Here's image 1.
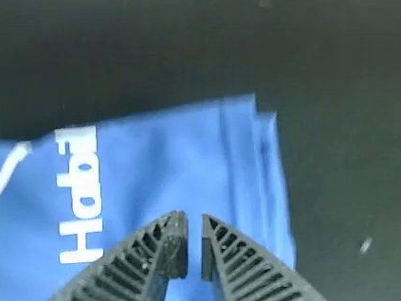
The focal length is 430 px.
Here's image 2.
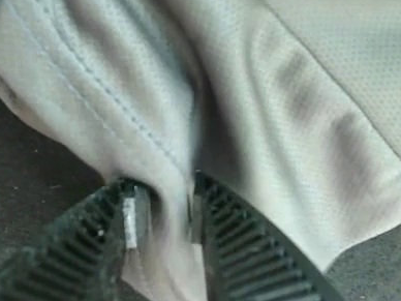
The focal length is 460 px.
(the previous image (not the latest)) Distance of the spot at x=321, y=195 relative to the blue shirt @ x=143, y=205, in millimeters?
approximately 121 millimetres
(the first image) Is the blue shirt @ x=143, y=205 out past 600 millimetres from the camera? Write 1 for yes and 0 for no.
0
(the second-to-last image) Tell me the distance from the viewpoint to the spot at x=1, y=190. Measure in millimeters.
approximately 252 millimetres
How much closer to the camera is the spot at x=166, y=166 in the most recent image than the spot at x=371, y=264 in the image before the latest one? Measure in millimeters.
151 millimetres
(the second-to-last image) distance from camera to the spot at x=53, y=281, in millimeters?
approximately 240 millimetres
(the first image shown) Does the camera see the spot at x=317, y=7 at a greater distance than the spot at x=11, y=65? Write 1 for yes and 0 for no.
1
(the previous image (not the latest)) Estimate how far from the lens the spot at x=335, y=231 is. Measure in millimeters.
approximately 283 millimetres
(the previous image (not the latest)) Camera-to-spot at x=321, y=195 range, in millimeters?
approximately 290 millimetres
